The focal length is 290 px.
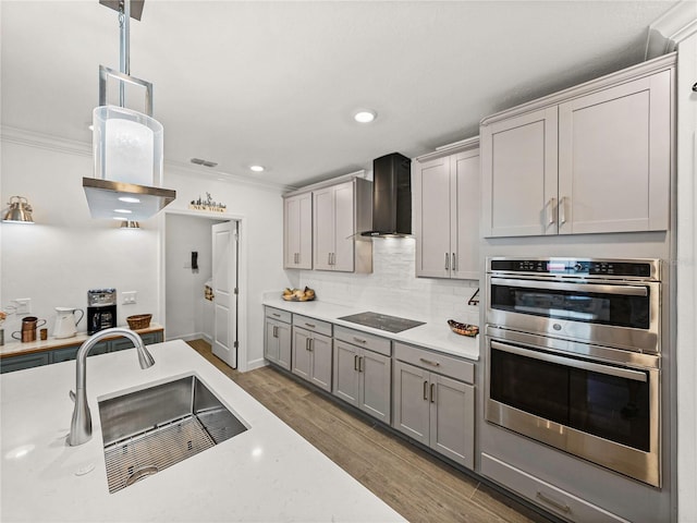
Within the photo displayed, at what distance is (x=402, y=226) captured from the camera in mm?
2857

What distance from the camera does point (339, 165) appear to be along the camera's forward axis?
10.6 feet

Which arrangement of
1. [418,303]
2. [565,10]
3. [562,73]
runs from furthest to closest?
[418,303], [562,73], [565,10]

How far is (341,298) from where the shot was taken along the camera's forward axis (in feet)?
12.8

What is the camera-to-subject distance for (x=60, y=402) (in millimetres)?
1315

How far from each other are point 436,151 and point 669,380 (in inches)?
78.9

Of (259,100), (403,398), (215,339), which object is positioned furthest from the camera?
(215,339)

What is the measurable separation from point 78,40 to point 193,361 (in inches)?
69.4

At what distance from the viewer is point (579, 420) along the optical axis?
1.55m

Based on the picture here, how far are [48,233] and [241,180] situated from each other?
1.91m

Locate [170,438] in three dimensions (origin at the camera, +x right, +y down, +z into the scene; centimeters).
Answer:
(-87, 87, 142)

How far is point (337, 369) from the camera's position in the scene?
2973mm

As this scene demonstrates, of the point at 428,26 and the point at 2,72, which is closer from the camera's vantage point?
the point at 428,26

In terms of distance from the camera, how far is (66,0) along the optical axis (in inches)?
45.9

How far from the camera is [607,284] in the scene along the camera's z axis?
1449mm

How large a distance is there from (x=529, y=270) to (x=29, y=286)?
3881 mm

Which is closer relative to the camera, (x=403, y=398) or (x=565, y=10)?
(x=565, y=10)

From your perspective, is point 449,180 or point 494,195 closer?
point 494,195

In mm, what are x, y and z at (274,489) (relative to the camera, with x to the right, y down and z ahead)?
(-214, 664, 842)

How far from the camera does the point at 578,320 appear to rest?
5.05ft

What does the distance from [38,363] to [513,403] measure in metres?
3.52

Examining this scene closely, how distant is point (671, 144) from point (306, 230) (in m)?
3.28

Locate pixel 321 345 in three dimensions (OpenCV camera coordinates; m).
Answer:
(-0.29, 0.92, 3.15)
